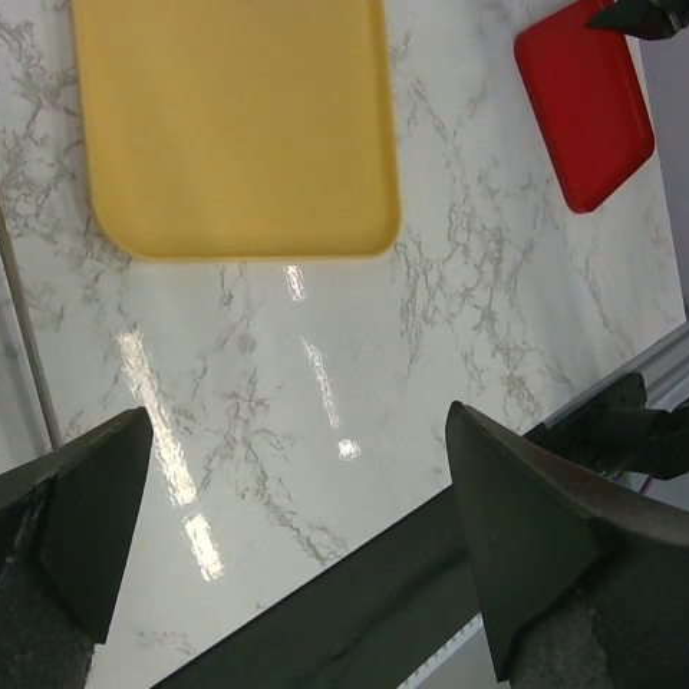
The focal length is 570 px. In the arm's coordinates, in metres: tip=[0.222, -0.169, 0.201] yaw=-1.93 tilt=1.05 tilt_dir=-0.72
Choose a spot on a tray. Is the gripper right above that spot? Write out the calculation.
Tray: pixel (240, 132)
Where the gripper would land: (113, 400)
Offset right in the picture ~ 0.072 m
Offset up in the picture ~ 0.167 m
Picture right, in the arm's axes = (cos(yaw), sin(yaw)) = (cos(-1.93), sin(-1.93)) = (-0.352, -0.936)
Picture up, in the arm's axes = (-sin(yaw), cos(yaw)) = (0.936, -0.352)
Move = offset right * picture right + offset up * picture up = 0.072 * (-0.352, -0.936) + 0.167 * (0.936, -0.352) = (0.131, -0.126) m
Goal = tip + move = (0.222, -0.169) + (0.131, -0.126) = (0.353, -0.295) m
Length of the move = sqrt(0.131**2 + (-0.126)**2) = 0.182 m
Lined up (within 0.02 m)? 0.182 >= 0.02, so no
